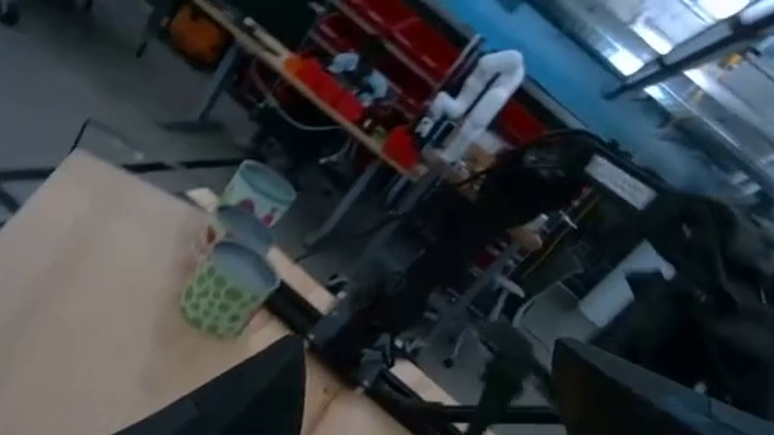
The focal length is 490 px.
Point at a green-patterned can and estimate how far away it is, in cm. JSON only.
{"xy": [232, 282], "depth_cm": 38.8}
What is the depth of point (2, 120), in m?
2.16
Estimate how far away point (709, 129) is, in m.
4.49
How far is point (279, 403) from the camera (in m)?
0.09
